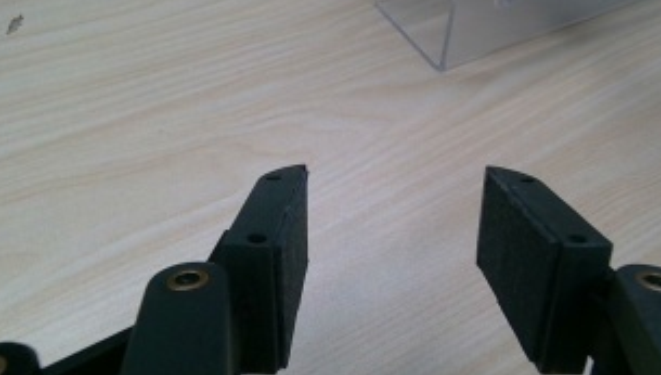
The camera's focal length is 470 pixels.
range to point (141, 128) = 205 millimetres.
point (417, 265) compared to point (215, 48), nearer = Point (417, 265).
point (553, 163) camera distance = 187 millimetres.
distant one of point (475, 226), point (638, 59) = Point (638, 59).
